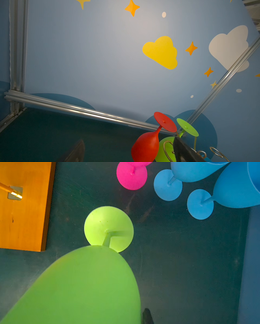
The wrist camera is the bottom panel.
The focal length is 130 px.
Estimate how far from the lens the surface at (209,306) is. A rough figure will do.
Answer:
Maybe 34cm.
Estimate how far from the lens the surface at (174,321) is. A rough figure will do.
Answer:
Maybe 33cm.
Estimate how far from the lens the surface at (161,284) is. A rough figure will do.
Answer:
Maybe 33cm.
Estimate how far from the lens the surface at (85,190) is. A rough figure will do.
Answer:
Maybe 31cm.
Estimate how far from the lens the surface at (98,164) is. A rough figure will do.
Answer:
Maybe 31cm.
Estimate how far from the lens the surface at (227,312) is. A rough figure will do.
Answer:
Maybe 34cm.
